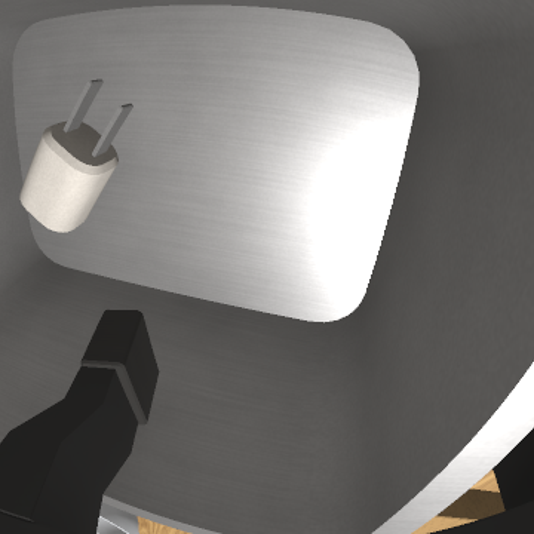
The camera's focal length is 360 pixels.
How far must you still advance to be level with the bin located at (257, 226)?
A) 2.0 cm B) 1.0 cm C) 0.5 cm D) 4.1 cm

D) 4.1 cm

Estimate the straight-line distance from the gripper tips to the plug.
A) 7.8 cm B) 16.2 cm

A) 7.8 cm

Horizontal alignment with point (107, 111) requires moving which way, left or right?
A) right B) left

B) left

